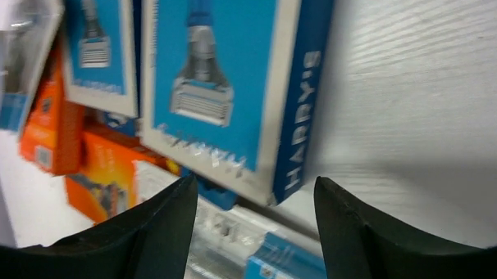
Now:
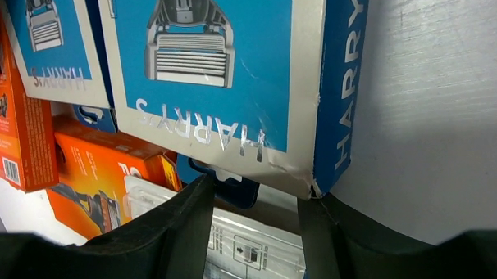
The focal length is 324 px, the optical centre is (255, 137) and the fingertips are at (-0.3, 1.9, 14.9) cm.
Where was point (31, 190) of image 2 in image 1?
[58, 174]
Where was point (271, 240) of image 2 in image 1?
[241, 220]
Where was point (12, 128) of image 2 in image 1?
[52, 123]
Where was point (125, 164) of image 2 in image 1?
[138, 161]
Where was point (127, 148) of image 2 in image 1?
[143, 149]
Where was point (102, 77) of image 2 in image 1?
[133, 95]
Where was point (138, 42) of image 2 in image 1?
[167, 85]
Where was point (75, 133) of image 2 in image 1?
[101, 133]
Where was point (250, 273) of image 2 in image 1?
[223, 244]
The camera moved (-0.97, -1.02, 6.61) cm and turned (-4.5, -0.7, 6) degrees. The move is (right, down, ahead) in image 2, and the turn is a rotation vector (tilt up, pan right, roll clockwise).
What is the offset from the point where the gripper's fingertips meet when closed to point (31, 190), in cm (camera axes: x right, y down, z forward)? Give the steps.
Same point in image 1: (58, 174)
Lens distortion: small
Without the rotation = (58, 174) rotated by (4.5, 0.7, -6) degrees = (69, 168)
Parallax in x = 69 - 31 = 38 px
Pixels from centre = 69 - 255 = -186 px
Depth = (focal length * move right - pixels from centre * move ahead) / parallax = (324 * (-0.97) - (-186) * 6.61) / 38 = (-314.28 - (-1229.46)) / 38 = 915.18 / 38 = 24.1 cm
Right of the camera ≈ -16.9 cm
Down from the camera ≈ 4.0 cm
Offset = (right, down, depth) - fingertips = (-16.9, 4.0, 24.1) - (-0.3, 1.9, 14.9) = (-16.6, 2.1, 9.2) cm
Would the fingertips close on that exact spot? no
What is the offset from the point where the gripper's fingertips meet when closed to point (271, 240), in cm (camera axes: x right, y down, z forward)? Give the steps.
Same point in image 1: (241, 220)
Lens distortion: small
Without the rotation = (241, 220) rotated by (4.5, 0.7, -6) degrees = (252, 194)
Parallax in y = 194 - 240 = -46 px
Pixels from centre = 194 - 137 = 57 px
Depth = (focal length * move down - pixels from centre * move ahead) / parallax = (324 * (-1.02) - 57 * 6.61) / (-46) = (-330.48 - 376.77) / (-46) = -707.25 / (-46) = 15.4 cm
Right of the camera = (x - centre x) * depth / focal length = (271 - 255) * 15.4 / 324 = 0.8 cm
Down from the camera = (y - centre y) * depth / focal length = (240 - 137) * 15.4 / 324 = 4.9 cm
Offset = (right, down, depth) - fingertips = (0.8, 4.9, 15.4) - (-0.3, 1.9, 14.9) = (1.1, 3.0, 0.5) cm
Would the fingertips close on that exact spot? no
